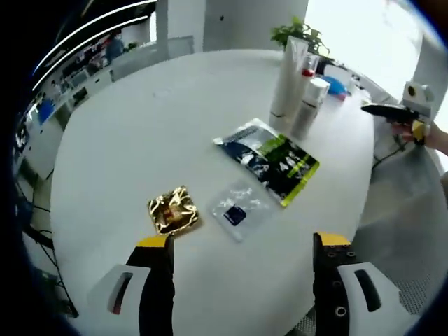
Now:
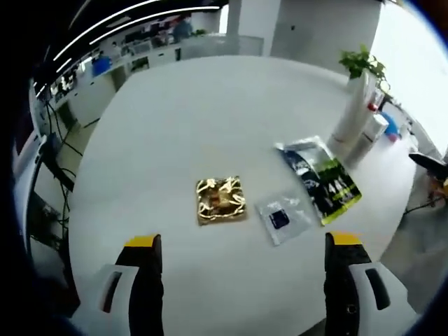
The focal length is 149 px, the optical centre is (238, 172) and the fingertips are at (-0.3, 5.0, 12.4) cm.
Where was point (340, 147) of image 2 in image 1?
[282, 122]
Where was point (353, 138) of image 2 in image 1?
[294, 108]
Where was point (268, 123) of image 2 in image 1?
[203, 121]
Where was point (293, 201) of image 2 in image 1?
[245, 192]
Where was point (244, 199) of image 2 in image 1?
[195, 206]
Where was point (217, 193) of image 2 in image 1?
[168, 208]
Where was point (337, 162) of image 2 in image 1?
[283, 138]
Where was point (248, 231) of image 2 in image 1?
[208, 236]
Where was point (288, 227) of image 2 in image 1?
[247, 220]
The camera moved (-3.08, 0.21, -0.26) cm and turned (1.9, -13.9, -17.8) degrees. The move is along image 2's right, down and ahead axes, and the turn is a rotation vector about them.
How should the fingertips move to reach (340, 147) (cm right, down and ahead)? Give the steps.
Same point in image 1: (282, 122)
Lens distortion: too large to triangulate
Estimated depth ~ 24.6 cm
Right of the camera ~ 20.6 cm
Down from the camera ~ -5.0 cm
From the fingertips = (right, down, depth) - fingertips = (20.6, -5.0, 24.6) - (-0.3, 5.0, 12.4) = (20.9, -10.0, 12.2) cm
If I closed now, would that point be between the fingertips? no
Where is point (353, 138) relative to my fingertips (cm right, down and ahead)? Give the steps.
Same point in image 1: (294, 108)
Lens distortion: too large to triangulate
Estimated depth ~ 21.7 cm
Right of the camera ~ 22.2 cm
Down from the camera ~ -6.5 cm
From the fingertips = (right, down, depth) - fingertips = (22.2, -6.5, 21.7) - (-0.3, 5.0, 12.4) = (22.5, -11.5, 9.3) cm
If I closed now, would that point be between the fingertips? no
